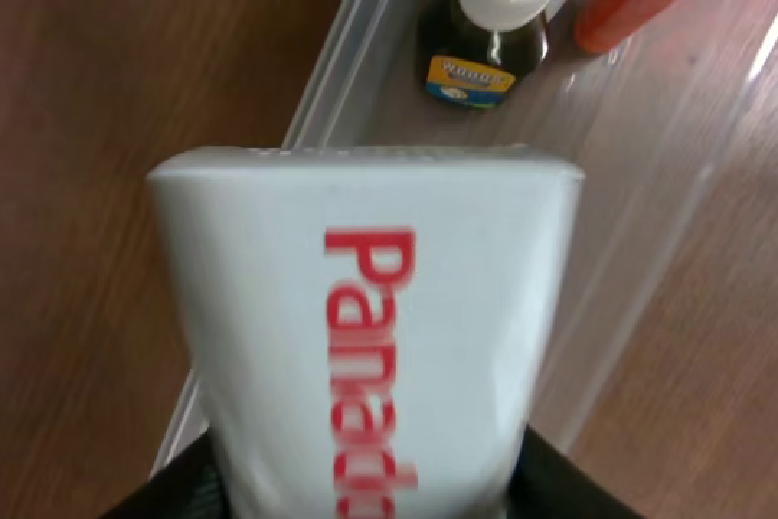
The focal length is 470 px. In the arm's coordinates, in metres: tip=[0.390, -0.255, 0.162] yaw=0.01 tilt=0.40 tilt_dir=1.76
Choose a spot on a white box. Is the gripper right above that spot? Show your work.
White box: pixel (369, 332)
Spot straight below the gripper: (368, 426)
Gap right in the image ≈ 0.003 m
Gap up in the image ≈ 0.027 m
Image right, in the arm's axes = (cos(yaw), sin(yaw)) = (cos(0.01), sin(0.01)) = (1.000, 0.010)
Image up, in the arm's axes = (-sin(yaw), cos(yaw)) = (-0.010, 1.000)
Move = gap right × image right + gap up × image up = 0.003 × (1.000, 0.010) + 0.027 × (-0.010, 1.000) = (0.003, 0.027) m
Target = tip + move = (0.390, -0.255) + (0.003, 0.027) = (0.393, -0.228) m
Length of the move = √(0.003² + 0.027²) = 0.027 m
Lined up (within 0.02 m)? 0.027 ≥ 0.02, so no
